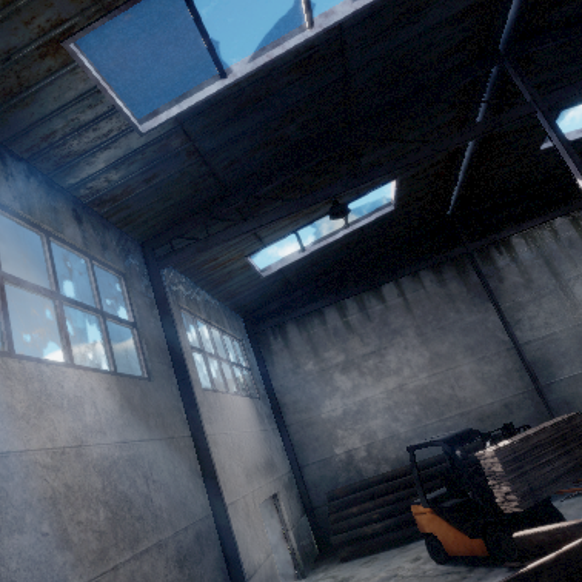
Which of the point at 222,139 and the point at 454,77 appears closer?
the point at 222,139

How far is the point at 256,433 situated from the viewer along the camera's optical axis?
531 inches

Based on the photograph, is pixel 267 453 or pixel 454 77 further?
pixel 267 453

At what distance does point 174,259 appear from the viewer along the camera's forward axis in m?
9.86

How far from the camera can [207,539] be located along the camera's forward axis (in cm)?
791

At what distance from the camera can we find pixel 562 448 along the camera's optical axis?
9.21 meters

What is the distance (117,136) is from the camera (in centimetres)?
711

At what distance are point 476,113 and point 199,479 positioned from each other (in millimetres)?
9959

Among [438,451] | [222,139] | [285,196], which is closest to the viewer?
[222,139]

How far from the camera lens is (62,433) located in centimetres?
527

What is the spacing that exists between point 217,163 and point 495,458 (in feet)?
22.6

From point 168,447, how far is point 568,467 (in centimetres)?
692

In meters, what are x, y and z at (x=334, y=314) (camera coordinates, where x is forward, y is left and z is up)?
(17.34, -1.45, -0.82)

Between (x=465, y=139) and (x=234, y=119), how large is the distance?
14.4 feet

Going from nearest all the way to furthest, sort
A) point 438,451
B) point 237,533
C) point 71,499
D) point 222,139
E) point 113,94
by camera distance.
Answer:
point 71,499
point 113,94
point 222,139
point 237,533
point 438,451

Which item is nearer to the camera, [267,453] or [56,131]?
[56,131]

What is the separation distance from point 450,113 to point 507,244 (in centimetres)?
723

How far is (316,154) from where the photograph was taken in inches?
389

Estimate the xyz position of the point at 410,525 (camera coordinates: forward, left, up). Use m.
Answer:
(13.29, -3.06, -6.14)

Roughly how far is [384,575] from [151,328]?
753cm

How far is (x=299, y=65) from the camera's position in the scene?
759 cm

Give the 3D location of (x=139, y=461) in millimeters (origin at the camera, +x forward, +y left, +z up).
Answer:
(6706, 2125, -2358)

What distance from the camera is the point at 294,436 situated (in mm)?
16566
